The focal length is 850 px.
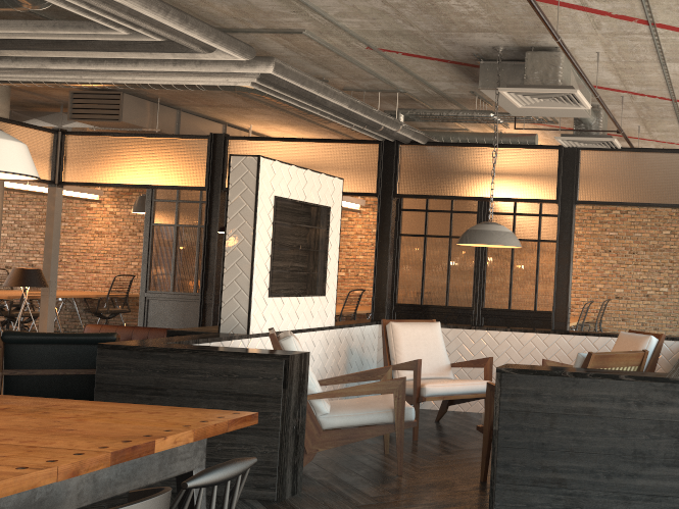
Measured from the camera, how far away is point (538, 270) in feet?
32.2

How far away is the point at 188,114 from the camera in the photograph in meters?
11.1

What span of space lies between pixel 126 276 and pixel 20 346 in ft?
32.2

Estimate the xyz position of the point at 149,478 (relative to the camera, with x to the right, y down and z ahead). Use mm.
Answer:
(-539, 686, 2921)

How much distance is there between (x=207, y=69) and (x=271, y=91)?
31.3 inches

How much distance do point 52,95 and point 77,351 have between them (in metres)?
4.89

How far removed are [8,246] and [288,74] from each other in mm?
12137

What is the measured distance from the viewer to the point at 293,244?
7.14 meters

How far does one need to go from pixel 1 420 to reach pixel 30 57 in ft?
15.4

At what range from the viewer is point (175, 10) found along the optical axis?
218 inches

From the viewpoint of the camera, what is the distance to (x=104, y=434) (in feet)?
9.74

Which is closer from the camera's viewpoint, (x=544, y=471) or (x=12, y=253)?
(x=544, y=471)

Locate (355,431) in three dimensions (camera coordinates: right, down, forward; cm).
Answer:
(12, 114, 571)

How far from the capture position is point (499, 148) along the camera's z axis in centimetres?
899

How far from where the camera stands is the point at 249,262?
6.65 metres

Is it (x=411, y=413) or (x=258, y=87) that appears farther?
(x=258, y=87)

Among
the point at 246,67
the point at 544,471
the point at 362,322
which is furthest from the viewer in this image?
the point at 362,322

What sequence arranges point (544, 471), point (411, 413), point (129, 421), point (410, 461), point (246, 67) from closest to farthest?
point (129, 421), point (544, 471), point (411, 413), point (410, 461), point (246, 67)

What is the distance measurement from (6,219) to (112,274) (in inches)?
89.3

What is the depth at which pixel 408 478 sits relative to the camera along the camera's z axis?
559 cm

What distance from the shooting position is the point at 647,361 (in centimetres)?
664

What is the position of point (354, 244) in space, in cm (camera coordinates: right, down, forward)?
(28, -17, 1489)
